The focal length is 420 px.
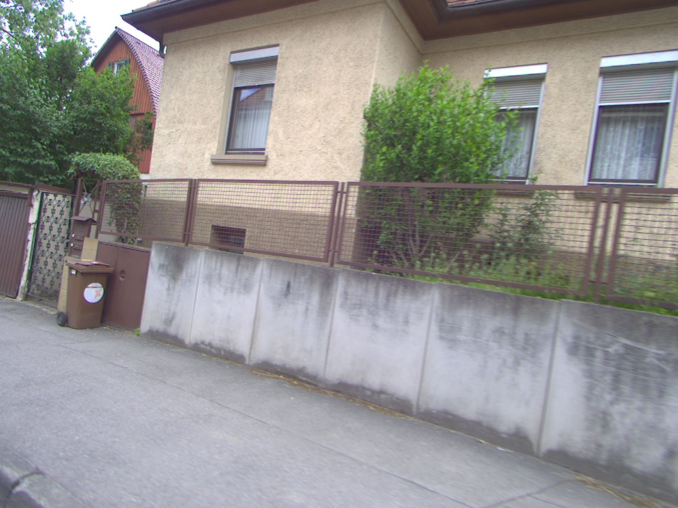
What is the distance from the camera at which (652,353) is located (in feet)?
9.86

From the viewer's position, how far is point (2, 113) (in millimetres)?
8690

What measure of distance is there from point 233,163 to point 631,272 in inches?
218

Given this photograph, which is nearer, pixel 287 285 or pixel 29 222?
pixel 287 285

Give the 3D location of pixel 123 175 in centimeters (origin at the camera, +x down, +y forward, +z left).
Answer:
(-124, 688, 356)

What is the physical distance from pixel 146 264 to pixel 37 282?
3426 millimetres

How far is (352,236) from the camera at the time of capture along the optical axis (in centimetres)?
560

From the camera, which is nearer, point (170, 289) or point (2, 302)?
point (170, 289)

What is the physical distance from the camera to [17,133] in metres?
8.97

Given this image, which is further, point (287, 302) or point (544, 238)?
point (544, 238)

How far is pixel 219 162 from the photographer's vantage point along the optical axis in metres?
6.98

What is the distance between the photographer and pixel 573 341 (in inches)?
127

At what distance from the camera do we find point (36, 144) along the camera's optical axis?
30.1ft

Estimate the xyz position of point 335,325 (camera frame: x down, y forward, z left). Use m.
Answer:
(0.70, 4.20, 0.03)

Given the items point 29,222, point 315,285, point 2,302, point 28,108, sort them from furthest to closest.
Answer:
1. point 28,108
2. point 29,222
3. point 2,302
4. point 315,285

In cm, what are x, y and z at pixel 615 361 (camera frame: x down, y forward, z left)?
(76, 310, -203)

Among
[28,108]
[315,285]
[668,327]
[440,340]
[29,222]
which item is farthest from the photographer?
[28,108]

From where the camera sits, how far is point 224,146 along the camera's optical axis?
23.6 feet

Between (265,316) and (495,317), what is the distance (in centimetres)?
243

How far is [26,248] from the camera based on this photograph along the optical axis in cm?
757

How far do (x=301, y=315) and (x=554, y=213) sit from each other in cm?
371

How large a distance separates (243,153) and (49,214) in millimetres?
3940

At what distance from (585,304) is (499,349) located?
0.75 meters
